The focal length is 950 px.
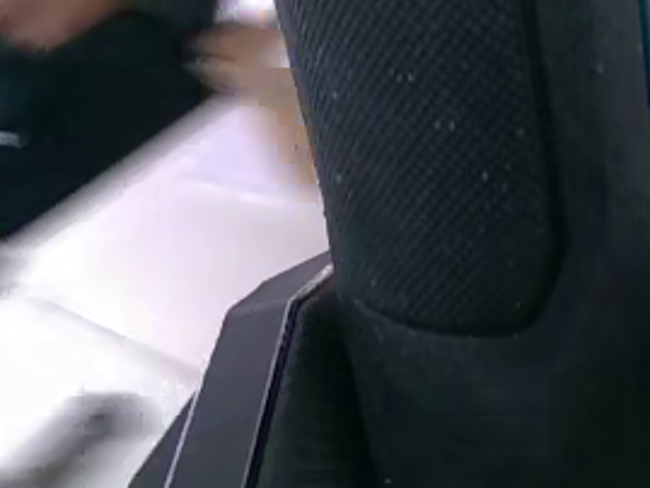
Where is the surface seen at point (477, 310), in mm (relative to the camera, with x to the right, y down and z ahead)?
(11, 5, 70)

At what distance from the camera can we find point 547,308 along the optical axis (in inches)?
2.69

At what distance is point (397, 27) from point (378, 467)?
40 millimetres

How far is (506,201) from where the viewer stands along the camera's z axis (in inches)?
2.57

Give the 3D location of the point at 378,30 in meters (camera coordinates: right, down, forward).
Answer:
(0.004, -0.015, 0.064)

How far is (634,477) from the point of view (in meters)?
0.072

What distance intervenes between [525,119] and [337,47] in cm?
1.4

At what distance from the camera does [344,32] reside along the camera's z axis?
66 millimetres

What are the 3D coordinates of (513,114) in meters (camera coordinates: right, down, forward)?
(0.012, -0.009, 0.062)

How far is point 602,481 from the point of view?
0.073m

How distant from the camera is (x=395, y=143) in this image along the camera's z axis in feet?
0.220

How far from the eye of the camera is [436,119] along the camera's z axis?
0.212 feet

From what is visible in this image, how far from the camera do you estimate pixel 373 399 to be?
0.080 metres

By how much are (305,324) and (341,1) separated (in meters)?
0.028

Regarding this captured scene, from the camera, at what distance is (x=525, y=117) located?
0.202ft

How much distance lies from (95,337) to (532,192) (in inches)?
20.74
